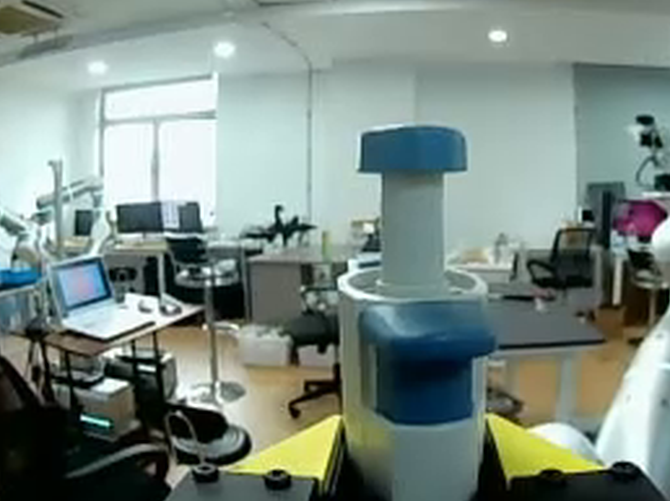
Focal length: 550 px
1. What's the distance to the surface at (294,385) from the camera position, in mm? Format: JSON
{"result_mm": 3451}
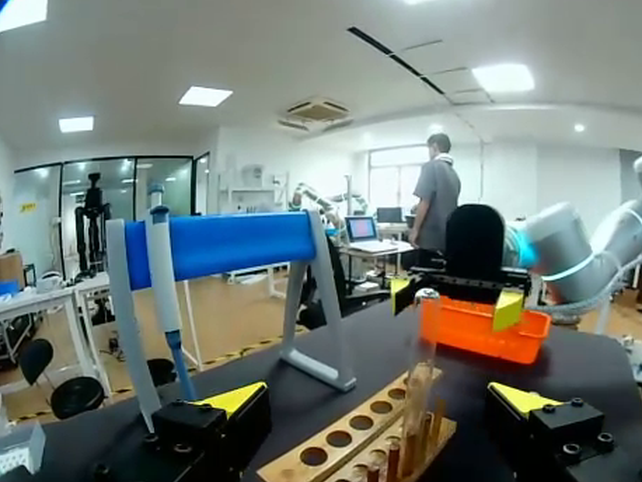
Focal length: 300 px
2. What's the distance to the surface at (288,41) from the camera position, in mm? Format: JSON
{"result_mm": 2289}
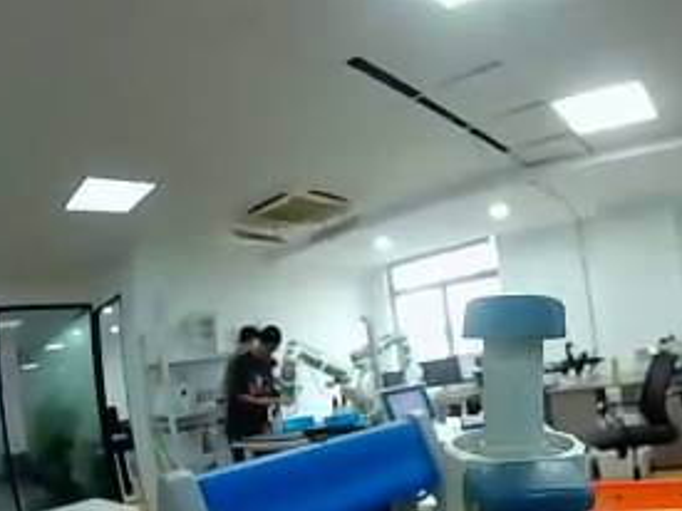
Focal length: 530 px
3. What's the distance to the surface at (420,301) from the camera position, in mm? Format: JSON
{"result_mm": 6293}
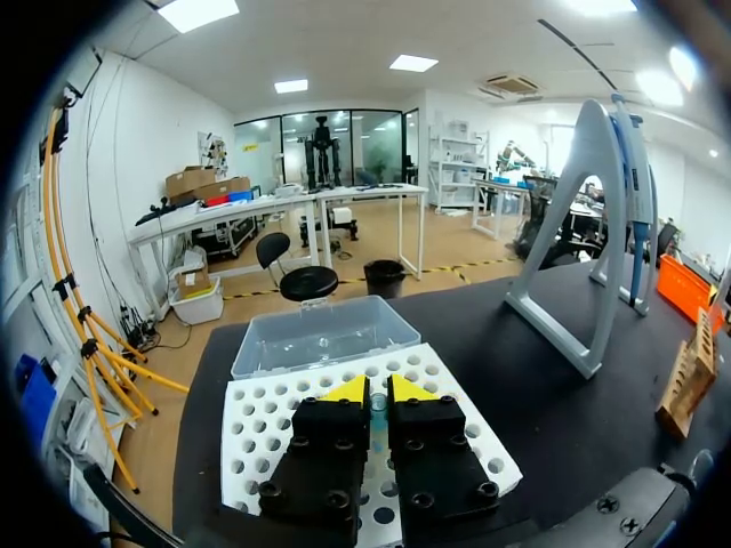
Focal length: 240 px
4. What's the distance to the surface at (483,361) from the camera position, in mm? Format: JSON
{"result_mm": 216}
